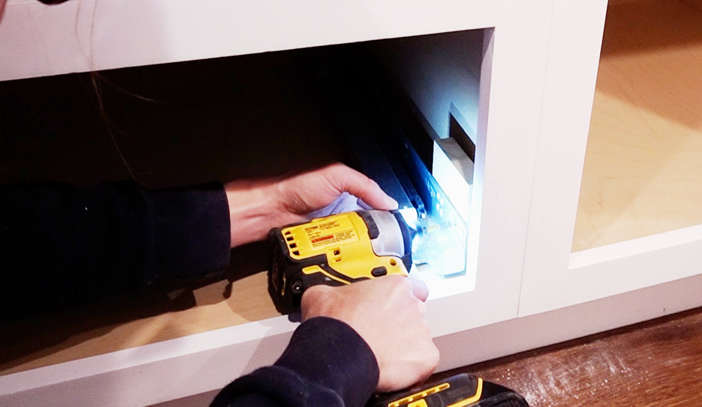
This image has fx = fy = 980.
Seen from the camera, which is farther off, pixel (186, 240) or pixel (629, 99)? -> pixel (629, 99)
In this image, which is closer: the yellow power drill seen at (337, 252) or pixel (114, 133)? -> the yellow power drill seen at (337, 252)
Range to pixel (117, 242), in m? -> ~0.795m
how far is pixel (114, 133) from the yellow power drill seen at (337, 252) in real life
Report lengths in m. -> ~0.425m
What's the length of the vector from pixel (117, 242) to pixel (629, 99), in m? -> ~0.599m
